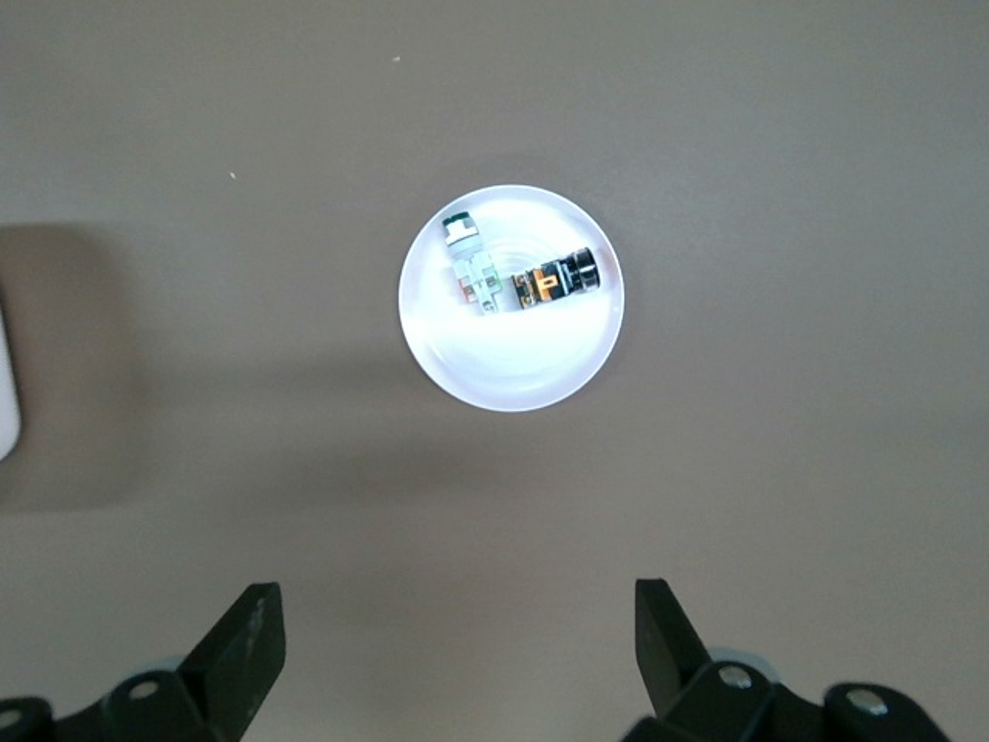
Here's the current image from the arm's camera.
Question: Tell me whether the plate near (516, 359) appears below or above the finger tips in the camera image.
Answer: above

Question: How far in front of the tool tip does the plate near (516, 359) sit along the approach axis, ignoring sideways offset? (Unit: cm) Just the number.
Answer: 35.6

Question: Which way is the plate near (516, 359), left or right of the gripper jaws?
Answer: right

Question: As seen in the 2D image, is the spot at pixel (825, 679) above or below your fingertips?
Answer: below

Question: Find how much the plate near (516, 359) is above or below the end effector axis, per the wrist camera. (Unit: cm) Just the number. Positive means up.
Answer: 3.1

